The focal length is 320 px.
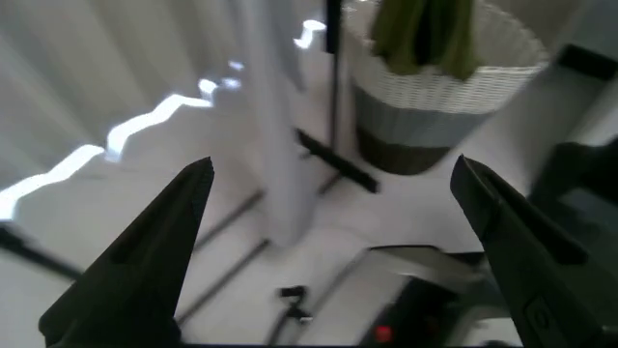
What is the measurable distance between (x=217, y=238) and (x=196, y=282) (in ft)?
0.46

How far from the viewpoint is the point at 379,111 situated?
2.885 feet

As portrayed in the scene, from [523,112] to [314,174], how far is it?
35.44 inches

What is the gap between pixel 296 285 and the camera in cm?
87.0

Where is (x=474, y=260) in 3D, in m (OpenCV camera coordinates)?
(0.363, 0.184, 0.669)

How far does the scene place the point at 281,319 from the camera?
826 mm

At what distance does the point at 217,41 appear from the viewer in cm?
124.9

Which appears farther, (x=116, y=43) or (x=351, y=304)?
(x=116, y=43)

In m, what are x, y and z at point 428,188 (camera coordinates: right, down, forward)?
(0.414, 0.045, 1.059)

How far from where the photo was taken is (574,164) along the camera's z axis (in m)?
0.48

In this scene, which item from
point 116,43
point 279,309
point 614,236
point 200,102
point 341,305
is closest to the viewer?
point 614,236

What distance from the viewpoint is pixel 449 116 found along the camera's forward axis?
833mm

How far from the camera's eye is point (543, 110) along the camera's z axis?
4.125 ft

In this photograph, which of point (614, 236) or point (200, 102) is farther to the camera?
point (200, 102)

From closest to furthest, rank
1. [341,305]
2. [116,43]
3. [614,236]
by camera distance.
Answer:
[614,236] → [341,305] → [116,43]

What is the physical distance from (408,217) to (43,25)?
1199 mm

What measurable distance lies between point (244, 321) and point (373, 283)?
0.40 metres

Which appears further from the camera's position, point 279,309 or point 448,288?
point 279,309

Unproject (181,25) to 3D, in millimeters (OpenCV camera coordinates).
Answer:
(-447, -535, 1118)

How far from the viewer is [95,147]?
1.13m

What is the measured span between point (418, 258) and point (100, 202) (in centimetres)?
99.8

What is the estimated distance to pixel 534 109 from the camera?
1258mm

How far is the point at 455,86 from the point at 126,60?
1041 mm
